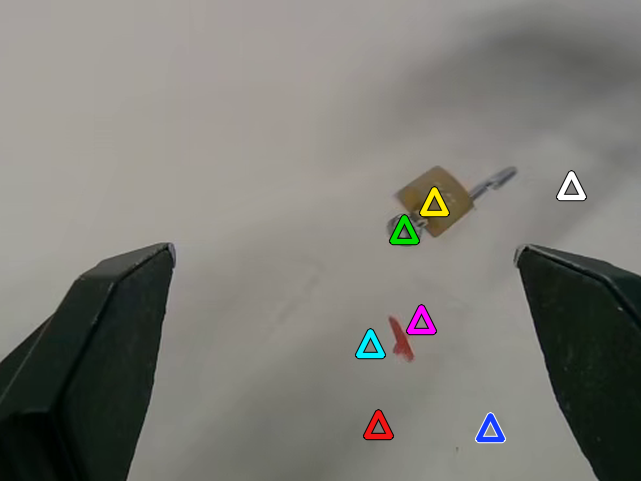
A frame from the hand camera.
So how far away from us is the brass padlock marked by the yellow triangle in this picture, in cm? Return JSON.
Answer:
{"estimate_cm": 20.9}
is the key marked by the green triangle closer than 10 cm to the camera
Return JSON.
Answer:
{"estimate": false}
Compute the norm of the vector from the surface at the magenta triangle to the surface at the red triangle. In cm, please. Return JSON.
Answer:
{"estimate_cm": 4.1}
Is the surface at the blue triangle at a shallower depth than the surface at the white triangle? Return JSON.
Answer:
{"estimate": true}
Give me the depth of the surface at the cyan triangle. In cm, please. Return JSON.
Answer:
{"estimate_cm": 16.7}
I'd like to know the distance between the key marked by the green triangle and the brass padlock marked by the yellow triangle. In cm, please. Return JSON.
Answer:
{"estimate_cm": 2.1}
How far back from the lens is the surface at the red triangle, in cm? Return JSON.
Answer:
{"estimate_cm": 15.3}
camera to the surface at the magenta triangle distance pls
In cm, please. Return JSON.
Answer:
{"estimate_cm": 17.8}
